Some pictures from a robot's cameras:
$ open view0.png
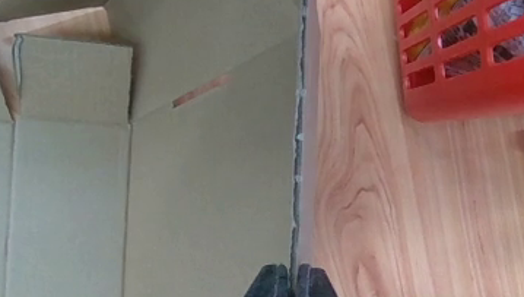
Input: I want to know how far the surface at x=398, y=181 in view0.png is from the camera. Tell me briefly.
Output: 0.378 meters or so.
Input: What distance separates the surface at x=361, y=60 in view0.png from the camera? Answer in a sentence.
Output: I'd estimate 0.381 meters.
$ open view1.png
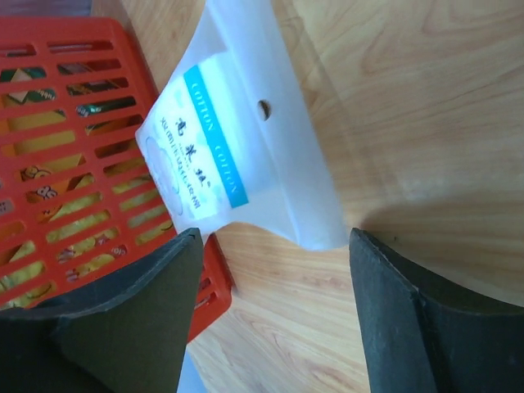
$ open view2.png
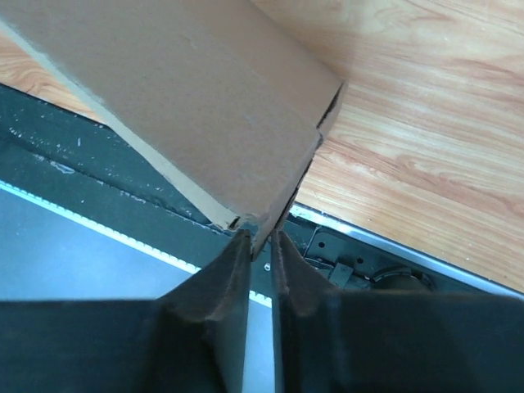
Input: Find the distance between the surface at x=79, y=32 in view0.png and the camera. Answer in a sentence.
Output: It's about 0.341 meters away.
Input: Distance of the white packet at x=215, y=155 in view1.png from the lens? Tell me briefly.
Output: Somewhere near 0.154 meters.
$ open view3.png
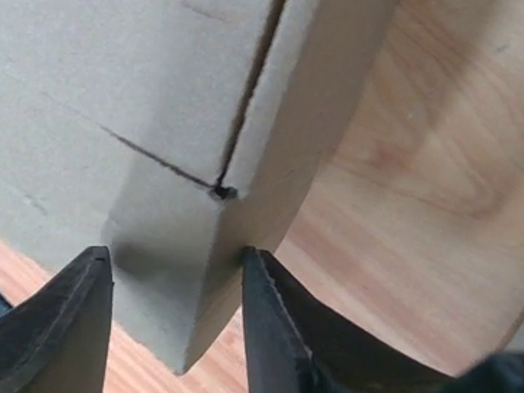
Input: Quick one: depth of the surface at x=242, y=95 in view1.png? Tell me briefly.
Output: 0.135 meters or so.
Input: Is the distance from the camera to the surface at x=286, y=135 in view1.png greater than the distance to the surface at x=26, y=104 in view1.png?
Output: No
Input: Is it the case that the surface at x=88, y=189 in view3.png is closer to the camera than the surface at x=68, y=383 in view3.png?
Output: No
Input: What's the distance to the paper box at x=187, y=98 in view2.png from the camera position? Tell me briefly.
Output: Somewhere near 0.154 meters.
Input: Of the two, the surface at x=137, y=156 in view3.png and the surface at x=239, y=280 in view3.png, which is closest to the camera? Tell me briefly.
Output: the surface at x=137, y=156 in view3.png
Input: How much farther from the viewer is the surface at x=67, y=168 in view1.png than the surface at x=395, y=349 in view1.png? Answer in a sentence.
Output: That's about 0.145 meters.
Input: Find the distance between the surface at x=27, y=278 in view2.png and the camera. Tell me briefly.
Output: About 0.480 meters.
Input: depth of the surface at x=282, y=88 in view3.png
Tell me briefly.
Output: Maybe 0.111 meters.
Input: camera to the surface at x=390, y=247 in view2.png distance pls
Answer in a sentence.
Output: It's about 0.342 meters away.
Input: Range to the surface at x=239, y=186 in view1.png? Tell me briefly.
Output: Somewhere near 0.152 meters.
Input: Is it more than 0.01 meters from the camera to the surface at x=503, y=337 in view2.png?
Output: Yes
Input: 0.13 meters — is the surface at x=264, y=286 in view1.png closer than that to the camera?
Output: No
